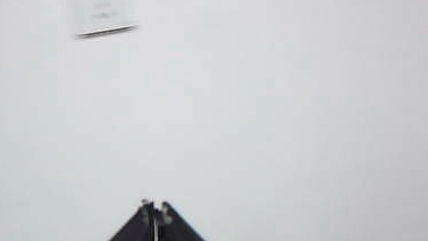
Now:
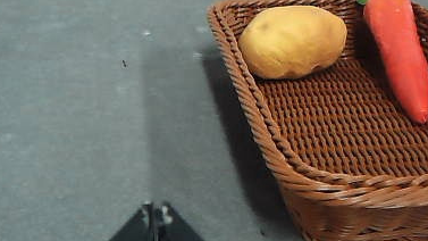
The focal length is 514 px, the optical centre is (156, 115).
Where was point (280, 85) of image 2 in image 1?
out of view
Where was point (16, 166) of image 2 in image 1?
out of view
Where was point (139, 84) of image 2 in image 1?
out of view
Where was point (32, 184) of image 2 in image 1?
out of view
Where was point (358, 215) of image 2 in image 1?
out of view
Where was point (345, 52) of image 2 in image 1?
out of view
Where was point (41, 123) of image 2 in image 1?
out of view
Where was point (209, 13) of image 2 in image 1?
out of view
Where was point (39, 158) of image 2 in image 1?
out of view
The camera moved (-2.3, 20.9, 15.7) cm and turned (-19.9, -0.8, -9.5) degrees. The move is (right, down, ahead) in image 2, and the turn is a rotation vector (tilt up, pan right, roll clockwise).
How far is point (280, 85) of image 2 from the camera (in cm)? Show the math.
Match in image 1: out of view, so can't triangulate
Estimated depth: about 44.6 cm
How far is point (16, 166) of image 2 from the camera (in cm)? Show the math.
Match in image 1: out of view, so can't triangulate
Estimated depth: about 36.7 cm
